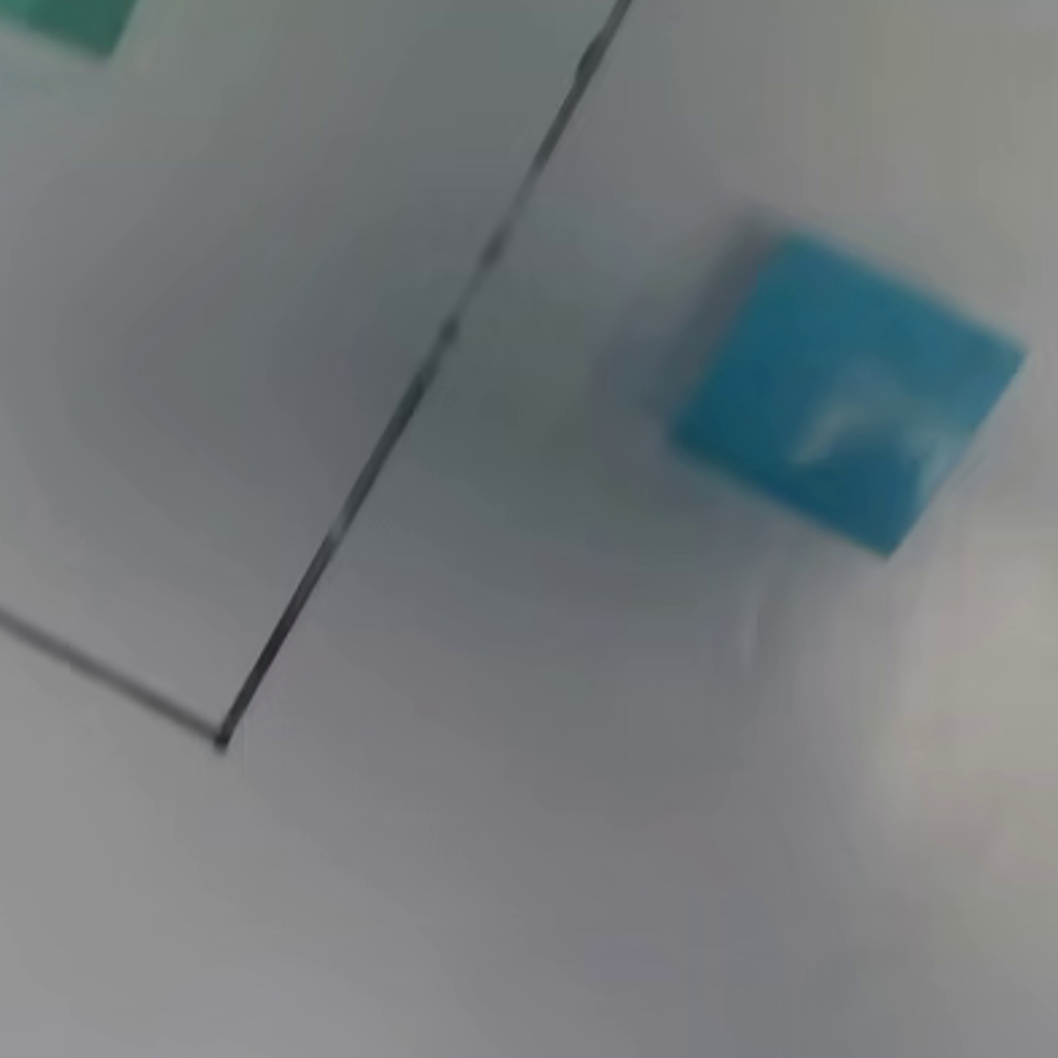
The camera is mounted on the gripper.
[request] how far away is the blue block at pixel 849,390 from the camera in this shot
(in centimetres)
[reply] 25.3 centimeters.
[request] Quick check: the blue block at pixel 849,390 wider than 2.3 centimeters? Yes or no?
[reply] Yes.
